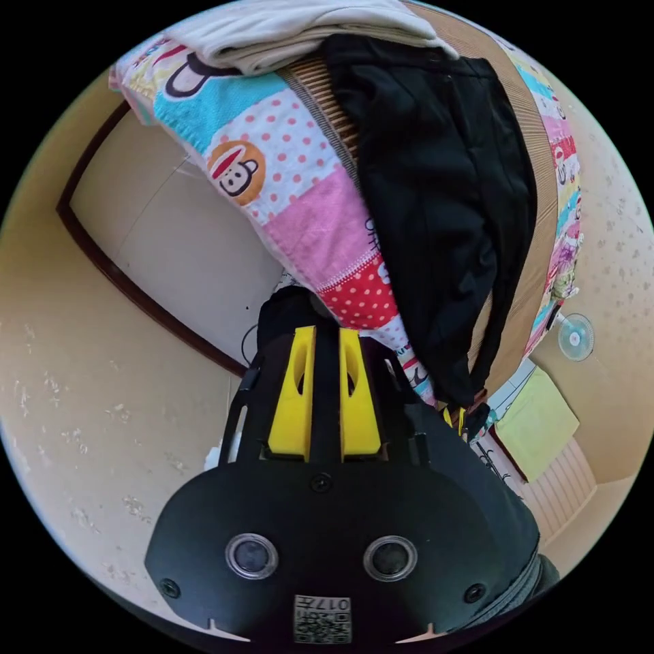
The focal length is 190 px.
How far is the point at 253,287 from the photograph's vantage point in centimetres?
103.3

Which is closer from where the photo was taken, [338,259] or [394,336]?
[338,259]

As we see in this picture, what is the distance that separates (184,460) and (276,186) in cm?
98.5

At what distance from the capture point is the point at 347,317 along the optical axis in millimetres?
390

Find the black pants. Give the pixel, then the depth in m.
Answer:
(443, 197), 0.245 m

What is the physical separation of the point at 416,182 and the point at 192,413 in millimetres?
1171

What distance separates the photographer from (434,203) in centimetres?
24.9

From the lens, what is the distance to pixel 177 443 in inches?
23.42

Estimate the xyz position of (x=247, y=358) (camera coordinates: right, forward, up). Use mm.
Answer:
(-600, 1332, -187)

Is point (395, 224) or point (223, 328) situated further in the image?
point (223, 328)

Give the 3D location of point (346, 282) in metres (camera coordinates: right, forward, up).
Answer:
(0.029, 0.323, 0.087)

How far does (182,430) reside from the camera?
2.164ft

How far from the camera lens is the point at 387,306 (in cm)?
36.8

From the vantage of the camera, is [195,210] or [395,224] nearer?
[395,224]

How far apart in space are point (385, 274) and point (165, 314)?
49.73 inches

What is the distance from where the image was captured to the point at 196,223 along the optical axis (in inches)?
28.75

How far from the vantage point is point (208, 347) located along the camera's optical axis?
3.742ft

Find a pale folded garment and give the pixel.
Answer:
(293, 30)

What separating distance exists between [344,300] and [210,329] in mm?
1102
